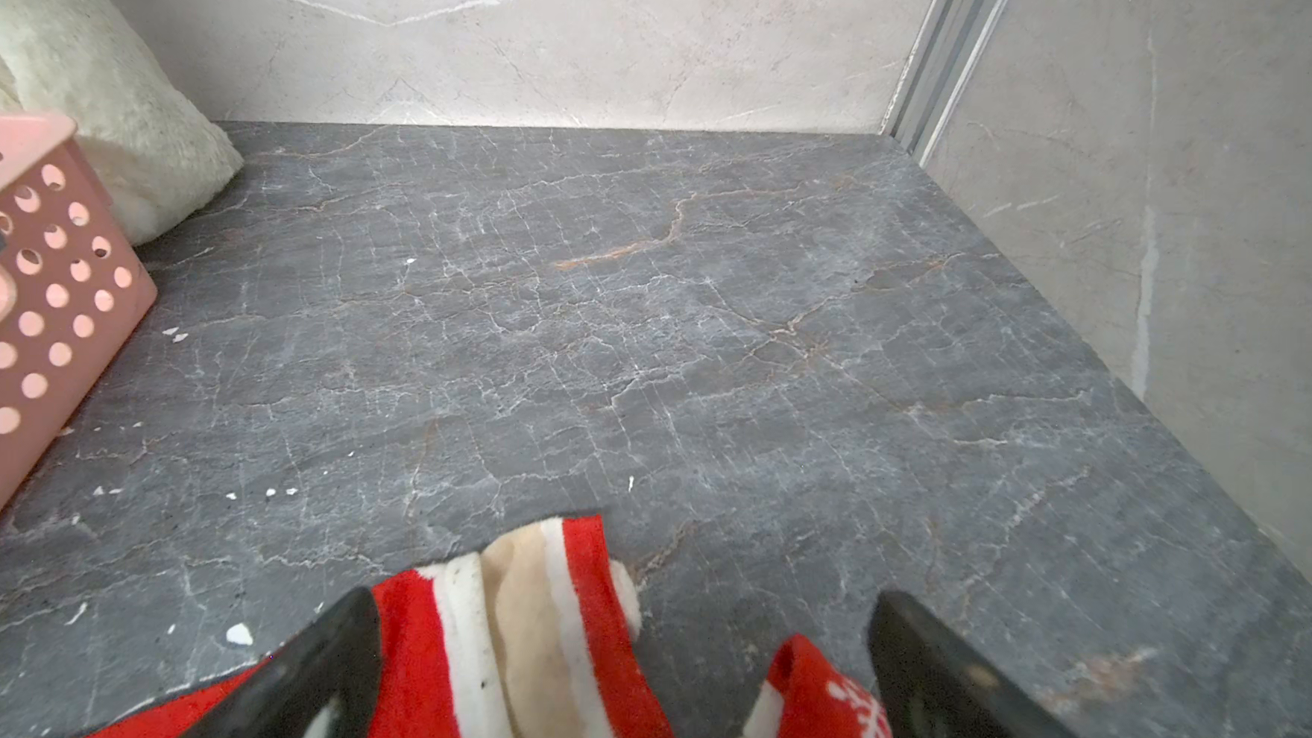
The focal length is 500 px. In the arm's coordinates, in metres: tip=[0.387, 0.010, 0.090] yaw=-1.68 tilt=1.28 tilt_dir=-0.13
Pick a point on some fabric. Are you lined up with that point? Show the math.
Fabric: at (515, 686)
Going straight down, the gripper lands at: (620, 707)
Offset right in the picture ≈ -0.030 m
Offset up in the picture ≈ 0.004 m
Picture right, in the arm's axes = (cos(yaw), sin(yaw)) = (cos(-1.68), sin(-1.68)) = (-0.109, -0.994)
Picture up, in the arm's axes = (-sin(yaw), cos(yaw)) = (0.994, -0.109)
Move = offset right × picture right + offset up × picture up = -0.030 × (-0.109, -0.994) + 0.004 × (0.994, -0.109) = (0.007, 0.029) m
New position = tip + move = (0.387, 0.010) + (0.007, 0.029) = (0.394, 0.039) m
Distance to move = √(0.007² + 0.029²) = 0.030 m
Lined up (within 0.02 m)? 0.030 ≥ 0.02, so no
